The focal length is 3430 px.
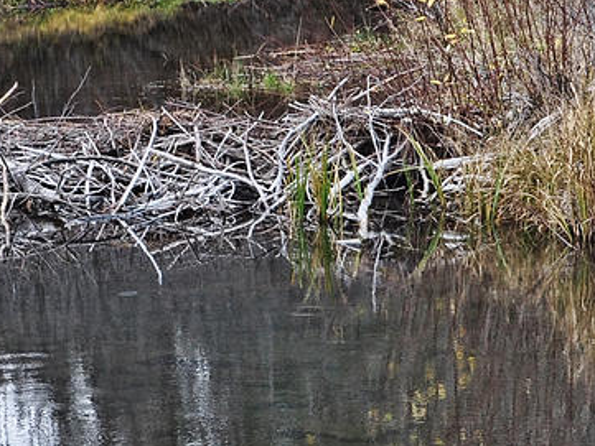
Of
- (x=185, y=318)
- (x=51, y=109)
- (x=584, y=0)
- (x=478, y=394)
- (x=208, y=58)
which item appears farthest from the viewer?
(x=208, y=58)

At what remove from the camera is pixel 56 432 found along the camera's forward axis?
1145 centimetres

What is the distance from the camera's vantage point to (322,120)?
1951cm

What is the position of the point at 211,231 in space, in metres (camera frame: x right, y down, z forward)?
(-0.45, 0.04, 17.94)

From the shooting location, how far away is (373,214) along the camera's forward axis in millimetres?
18465

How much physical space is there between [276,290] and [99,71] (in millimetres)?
15559

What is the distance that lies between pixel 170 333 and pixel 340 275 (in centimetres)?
219

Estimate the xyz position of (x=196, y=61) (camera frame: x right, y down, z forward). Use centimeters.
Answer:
(-93, -149, 3169)

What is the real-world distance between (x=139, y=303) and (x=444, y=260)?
2088 millimetres

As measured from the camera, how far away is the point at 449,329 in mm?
14121

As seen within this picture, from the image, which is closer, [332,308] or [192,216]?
[332,308]

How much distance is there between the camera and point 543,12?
17949 millimetres

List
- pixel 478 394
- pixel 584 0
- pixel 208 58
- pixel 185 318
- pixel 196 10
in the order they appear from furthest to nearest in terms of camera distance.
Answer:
pixel 196 10 → pixel 208 58 → pixel 584 0 → pixel 185 318 → pixel 478 394

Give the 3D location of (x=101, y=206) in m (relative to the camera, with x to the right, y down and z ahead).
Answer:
(-1.06, -0.09, 18.50)

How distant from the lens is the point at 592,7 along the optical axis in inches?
692

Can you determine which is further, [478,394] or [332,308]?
[332,308]

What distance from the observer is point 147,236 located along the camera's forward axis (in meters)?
17.8

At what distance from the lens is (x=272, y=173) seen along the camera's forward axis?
18.8 metres

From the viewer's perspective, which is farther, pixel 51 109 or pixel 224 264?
pixel 51 109

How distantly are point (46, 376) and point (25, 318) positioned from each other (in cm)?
181

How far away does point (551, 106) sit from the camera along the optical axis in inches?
699

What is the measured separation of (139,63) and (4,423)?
67.2 feet

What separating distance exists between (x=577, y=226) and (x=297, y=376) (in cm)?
433
